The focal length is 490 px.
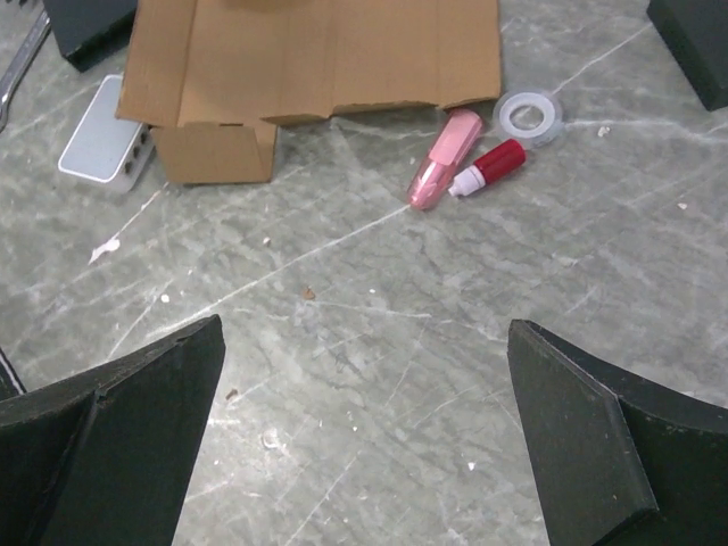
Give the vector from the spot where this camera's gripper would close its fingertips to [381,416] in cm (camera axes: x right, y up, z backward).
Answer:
(1.2, -7.8, -18.0)

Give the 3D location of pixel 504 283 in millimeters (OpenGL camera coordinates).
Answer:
(97, -7, -336)

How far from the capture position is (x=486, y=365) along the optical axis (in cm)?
32.2

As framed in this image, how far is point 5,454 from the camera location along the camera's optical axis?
67mm

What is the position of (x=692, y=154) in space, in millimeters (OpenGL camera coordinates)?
(227, 82, -329)

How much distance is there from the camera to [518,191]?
0.353 m

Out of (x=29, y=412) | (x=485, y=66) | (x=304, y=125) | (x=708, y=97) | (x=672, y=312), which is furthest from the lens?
(x=304, y=125)

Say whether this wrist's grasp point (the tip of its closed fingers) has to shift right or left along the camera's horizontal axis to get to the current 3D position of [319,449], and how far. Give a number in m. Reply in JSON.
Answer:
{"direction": "left", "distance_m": 0.030}

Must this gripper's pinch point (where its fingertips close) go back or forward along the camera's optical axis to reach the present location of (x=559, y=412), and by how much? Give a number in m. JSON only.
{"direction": "back", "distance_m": 0.045}

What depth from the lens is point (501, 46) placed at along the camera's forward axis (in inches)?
15.56

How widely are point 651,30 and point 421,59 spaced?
0.178m

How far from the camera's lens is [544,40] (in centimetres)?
38.6

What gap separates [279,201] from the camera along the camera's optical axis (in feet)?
1.324

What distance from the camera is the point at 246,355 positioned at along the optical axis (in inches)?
14.56

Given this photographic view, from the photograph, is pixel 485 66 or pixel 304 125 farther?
pixel 304 125

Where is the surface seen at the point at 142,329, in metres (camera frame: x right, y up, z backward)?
(-0.176, -0.045, -0.400)

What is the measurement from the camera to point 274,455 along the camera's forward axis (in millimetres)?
341

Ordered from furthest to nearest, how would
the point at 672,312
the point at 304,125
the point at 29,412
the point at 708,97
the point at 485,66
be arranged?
the point at 304,125 > the point at 485,66 > the point at 708,97 > the point at 672,312 > the point at 29,412

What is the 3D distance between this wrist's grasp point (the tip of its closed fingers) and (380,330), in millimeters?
201

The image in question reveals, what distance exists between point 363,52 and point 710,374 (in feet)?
1.174

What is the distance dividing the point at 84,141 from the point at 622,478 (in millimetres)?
499

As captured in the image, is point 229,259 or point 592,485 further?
point 229,259

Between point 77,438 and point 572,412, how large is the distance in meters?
0.090

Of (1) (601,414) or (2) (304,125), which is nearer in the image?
(1) (601,414)

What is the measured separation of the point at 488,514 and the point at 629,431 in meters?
0.254

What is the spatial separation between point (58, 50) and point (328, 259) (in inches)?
16.17

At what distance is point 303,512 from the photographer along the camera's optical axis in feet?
1.064
